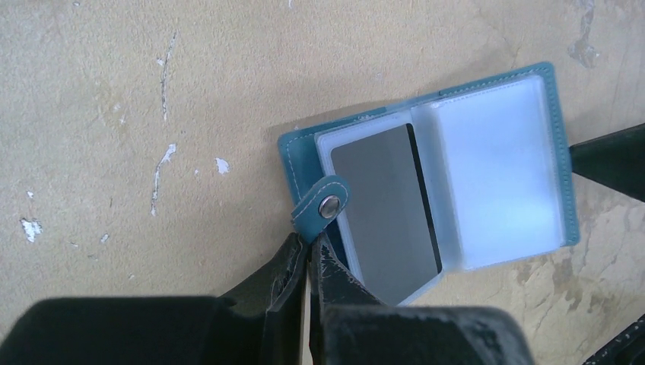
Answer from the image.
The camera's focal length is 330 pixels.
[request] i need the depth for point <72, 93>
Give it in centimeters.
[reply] ~12.0 cm.
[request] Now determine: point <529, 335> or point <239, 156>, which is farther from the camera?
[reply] Point <529, 335>.
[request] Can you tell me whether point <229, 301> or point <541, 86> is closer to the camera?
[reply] Point <229, 301>.
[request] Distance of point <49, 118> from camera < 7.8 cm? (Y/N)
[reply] N.
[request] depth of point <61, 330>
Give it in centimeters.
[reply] ~3.0 cm.
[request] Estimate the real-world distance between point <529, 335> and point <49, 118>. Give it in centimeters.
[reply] ~30.7 cm.
